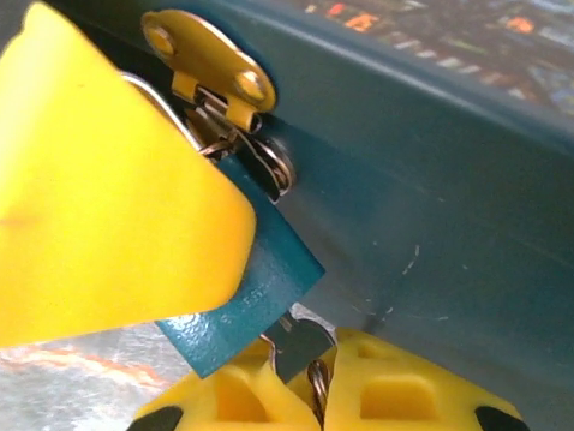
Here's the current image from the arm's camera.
Input: Scanning the image like a line of Arabic text, which would you come to first, the key seen at (296, 336) or the brass hasp seen at (205, 63)? Answer in JSON.
Output: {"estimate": "the key"}
Input: Sorting the brass hasp seen at (205, 63) and the key seen at (296, 336) by pixel x in ascending order, which comes first, the brass hasp seen at (205, 63) or the key seen at (296, 336)? Answer in JSON.
Output: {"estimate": "the brass hasp"}
Input: After turning the picture upside down, would the brass hasp seen at (205, 63) end up nearer the top edge than the teal padlock seen at (253, 297)? Answer in JSON.
Output: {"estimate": "no"}
